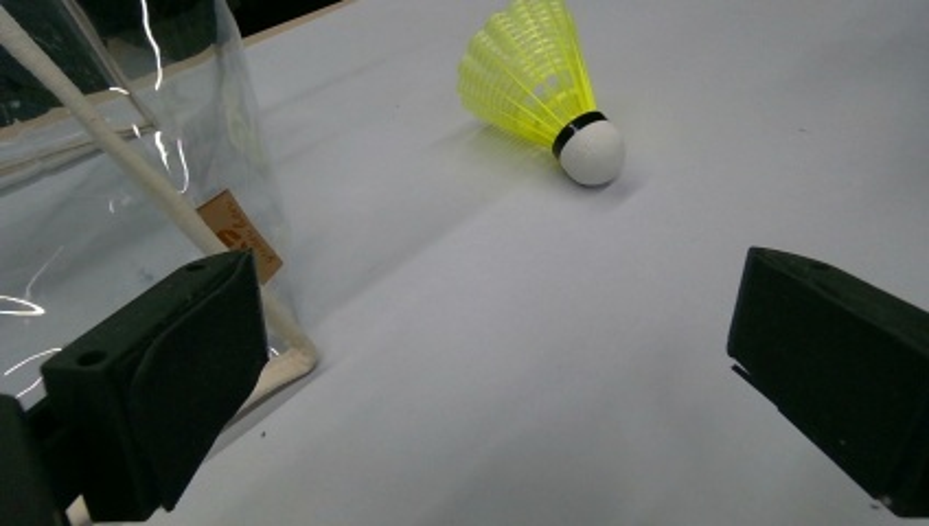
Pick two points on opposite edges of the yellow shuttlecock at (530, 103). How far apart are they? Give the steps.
Actual span ≈ 4.9 cm
Endpoints: (487, 122), (588, 80)
Span in pixels = √((588 - 487)² + (122 - 80)²) = 109 px
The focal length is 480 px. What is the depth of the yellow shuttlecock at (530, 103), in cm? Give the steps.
Depth = focal length · actual span / span in pixels = 480 · 4.9 / 109 = 21.6 cm
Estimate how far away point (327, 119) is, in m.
0.278
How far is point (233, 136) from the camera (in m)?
0.277
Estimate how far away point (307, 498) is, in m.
0.126
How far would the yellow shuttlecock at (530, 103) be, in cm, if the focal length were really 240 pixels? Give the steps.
Depth = focal length · actual span / span in pixels = 240 · 4.9 / 109 = 10.8 cm
